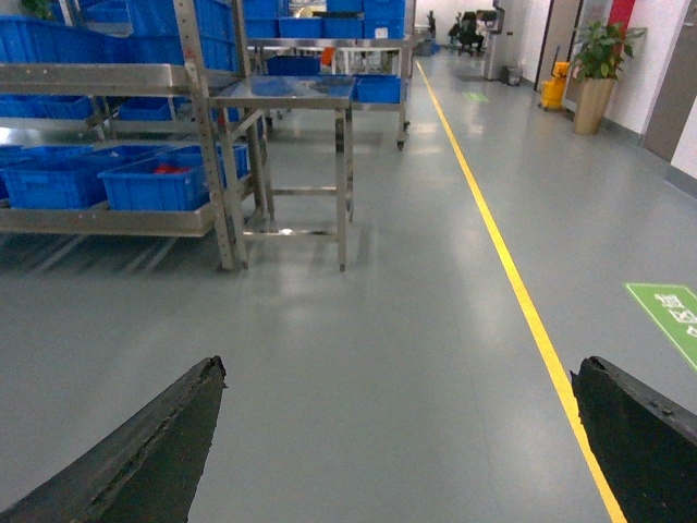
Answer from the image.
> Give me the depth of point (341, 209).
6.2 ft
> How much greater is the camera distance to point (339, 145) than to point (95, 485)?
5.5 ft
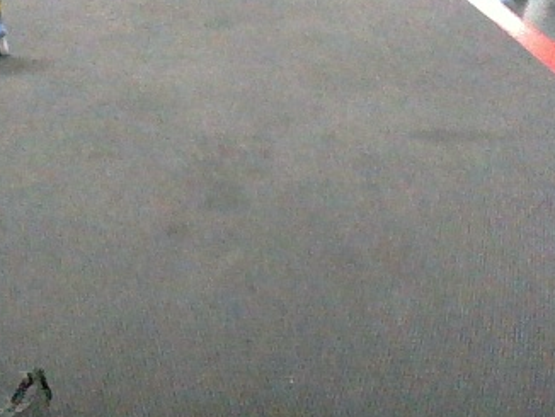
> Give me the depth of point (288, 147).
1.2 ft
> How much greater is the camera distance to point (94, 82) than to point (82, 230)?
0.5 ft
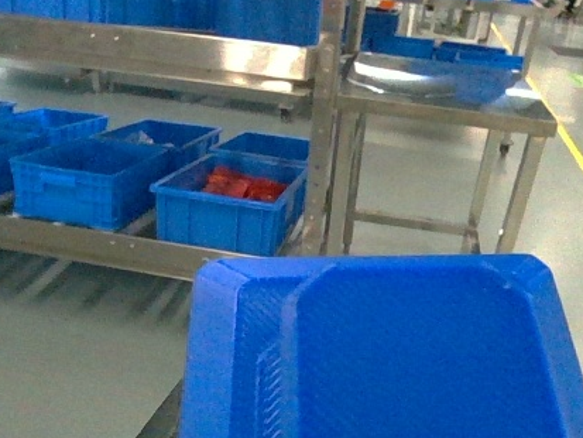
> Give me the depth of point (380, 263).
0.2 ft
